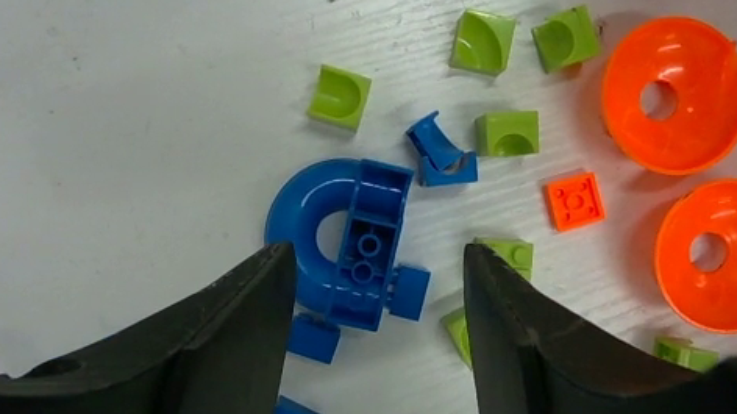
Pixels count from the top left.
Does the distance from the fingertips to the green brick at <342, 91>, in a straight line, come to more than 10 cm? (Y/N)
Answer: N
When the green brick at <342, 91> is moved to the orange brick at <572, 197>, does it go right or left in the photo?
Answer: Right
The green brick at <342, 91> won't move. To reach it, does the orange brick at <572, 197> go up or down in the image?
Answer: Up
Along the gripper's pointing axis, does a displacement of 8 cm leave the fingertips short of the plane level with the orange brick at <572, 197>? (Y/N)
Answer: N
